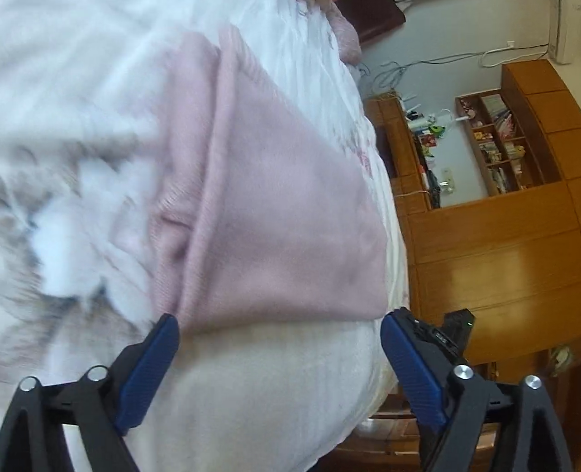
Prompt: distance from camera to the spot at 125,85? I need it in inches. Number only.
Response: 5.3

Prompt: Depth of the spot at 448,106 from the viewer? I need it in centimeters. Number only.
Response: 235.1

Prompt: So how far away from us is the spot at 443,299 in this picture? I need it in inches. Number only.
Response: 65.7

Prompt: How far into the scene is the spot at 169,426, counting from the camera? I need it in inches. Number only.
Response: 4.7

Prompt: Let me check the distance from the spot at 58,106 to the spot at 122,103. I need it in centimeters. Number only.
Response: 4.3

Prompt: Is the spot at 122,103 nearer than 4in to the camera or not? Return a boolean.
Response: false

